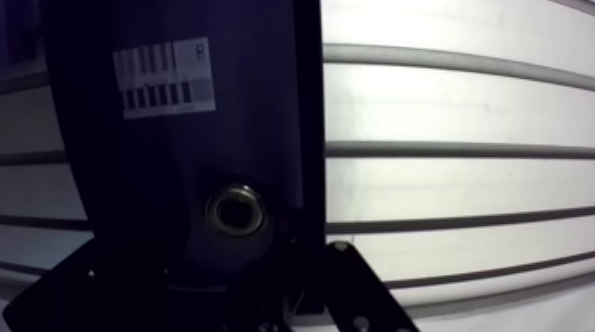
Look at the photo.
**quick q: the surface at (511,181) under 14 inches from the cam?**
Yes.

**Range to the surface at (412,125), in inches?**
About 7.0 inches.

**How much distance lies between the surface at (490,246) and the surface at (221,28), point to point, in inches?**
About 8.6 inches.

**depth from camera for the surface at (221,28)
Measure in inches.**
About 5.8 inches.

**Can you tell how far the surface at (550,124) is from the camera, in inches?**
About 7.0 inches.

